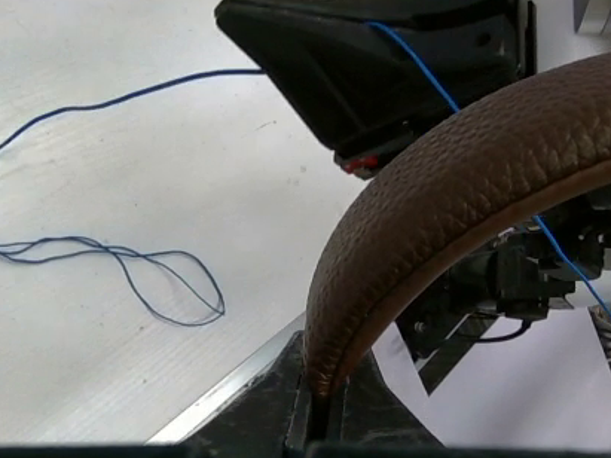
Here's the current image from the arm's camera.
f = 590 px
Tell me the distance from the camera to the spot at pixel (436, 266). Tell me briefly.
Somewhere near 8.6 centimetres.
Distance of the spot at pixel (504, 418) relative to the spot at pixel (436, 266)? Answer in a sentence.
My estimate is 66.6 centimetres.
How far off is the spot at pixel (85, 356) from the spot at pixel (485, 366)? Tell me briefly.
About 45.5 centimetres.
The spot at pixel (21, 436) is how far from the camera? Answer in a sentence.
It's 36.8 centimetres away.
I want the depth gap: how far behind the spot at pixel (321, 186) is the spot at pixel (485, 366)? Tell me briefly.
Estimated 11.7 centimetres.
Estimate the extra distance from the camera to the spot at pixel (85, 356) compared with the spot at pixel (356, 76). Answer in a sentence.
The spot at pixel (85, 356) is farther by 13.9 centimetres.
